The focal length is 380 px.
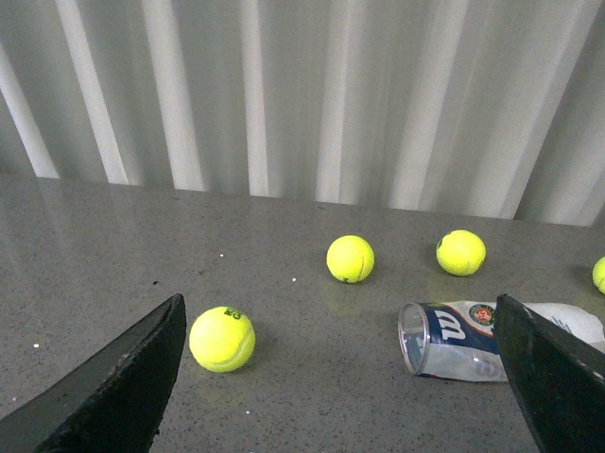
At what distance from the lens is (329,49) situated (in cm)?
60.2

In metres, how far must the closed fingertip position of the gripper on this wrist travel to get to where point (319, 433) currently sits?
0.299

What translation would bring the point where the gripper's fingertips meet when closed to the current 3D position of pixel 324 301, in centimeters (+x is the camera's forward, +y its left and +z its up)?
(40.4, -2.1, -7.2)

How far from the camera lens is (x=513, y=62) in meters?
0.601

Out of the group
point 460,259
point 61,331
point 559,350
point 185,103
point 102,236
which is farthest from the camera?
point 185,103

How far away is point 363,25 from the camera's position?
22.54 inches

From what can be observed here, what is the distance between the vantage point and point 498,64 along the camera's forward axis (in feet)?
1.994

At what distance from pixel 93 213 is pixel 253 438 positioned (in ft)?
1.699

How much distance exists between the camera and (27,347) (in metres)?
0.414

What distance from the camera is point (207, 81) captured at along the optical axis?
664mm

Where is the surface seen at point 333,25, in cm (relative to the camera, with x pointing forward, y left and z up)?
(58.2, -4.8, 32.0)

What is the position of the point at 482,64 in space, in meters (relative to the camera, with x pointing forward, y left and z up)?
(0.608, -0.294, 0.273)

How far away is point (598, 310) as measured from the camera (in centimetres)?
52.1

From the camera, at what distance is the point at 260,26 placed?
57.9cm

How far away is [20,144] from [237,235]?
515mm

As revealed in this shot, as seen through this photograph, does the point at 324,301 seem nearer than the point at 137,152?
Yes

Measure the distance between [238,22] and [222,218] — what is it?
0.324 m

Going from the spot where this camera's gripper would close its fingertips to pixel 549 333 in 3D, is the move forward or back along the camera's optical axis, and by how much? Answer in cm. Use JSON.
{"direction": "back", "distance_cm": 2.0}

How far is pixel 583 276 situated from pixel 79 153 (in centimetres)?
95.5

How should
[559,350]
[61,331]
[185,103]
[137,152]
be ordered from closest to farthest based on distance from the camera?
[559,350] < [61,331] < [185,103] < [137,152]

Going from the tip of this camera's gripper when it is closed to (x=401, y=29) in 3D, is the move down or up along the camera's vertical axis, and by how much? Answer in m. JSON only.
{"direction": "up", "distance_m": 0.341}

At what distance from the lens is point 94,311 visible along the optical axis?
1.532 ft

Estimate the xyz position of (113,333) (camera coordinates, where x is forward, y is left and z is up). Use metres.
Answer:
(0.439, 0.220, -0.119)

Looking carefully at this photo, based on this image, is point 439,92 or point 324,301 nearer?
point 324,301

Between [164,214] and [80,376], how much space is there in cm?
65.2

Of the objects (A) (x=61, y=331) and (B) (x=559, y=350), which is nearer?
(B) (x=559, y=350)

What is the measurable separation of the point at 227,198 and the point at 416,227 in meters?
0.366
